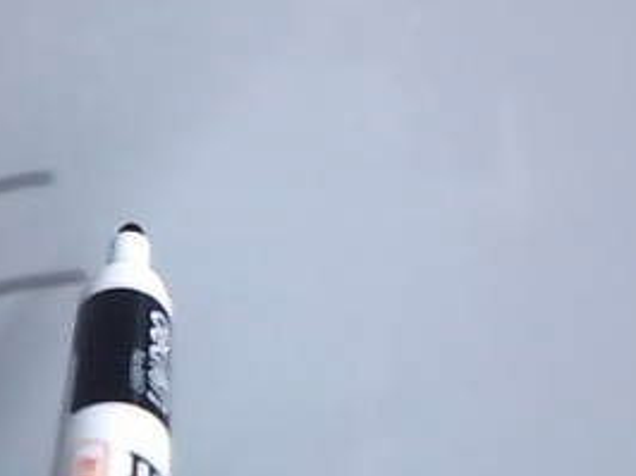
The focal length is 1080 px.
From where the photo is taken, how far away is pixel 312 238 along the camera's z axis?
10.83 inches

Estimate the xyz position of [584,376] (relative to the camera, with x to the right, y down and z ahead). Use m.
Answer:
(0.069, 0.036, 0.290)

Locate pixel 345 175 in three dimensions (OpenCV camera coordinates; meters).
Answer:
(0.006, -0.015, 0.267)

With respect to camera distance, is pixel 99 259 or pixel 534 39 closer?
pixel 534 39

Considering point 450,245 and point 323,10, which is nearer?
point 323,10

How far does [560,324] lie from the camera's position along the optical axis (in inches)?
11.15

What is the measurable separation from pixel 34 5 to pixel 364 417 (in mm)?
138

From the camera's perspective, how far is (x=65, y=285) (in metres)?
0.285

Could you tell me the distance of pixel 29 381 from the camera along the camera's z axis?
0.301 m

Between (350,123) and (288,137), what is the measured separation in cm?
1.5

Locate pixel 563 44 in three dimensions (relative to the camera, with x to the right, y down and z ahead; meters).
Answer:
(0.052, -0.041, 0.251)

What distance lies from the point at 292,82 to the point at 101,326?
12.0 centimetres

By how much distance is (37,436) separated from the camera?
31.0 cm

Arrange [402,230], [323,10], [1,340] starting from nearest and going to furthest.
1. [323,10]
2. [402,230]
3. [1,340]

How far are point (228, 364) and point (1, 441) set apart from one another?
0.076 m

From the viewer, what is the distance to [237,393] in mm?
298

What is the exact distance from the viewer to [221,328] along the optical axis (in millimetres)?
289

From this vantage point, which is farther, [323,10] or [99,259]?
[99,259]

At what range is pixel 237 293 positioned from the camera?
284 millimetres

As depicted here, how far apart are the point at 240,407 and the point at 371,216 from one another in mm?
69

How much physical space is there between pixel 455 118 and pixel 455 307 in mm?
50

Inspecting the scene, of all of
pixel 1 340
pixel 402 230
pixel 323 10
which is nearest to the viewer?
pixel 323 10

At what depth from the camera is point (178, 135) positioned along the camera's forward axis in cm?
26.4
